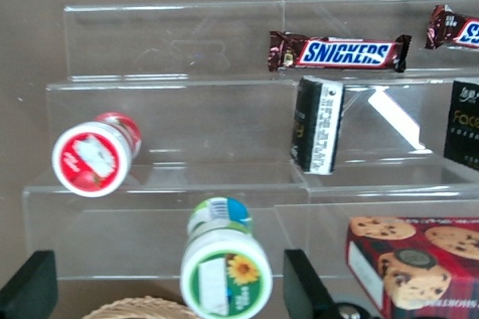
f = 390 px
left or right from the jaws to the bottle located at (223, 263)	right
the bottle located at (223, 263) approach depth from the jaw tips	70 millimetres
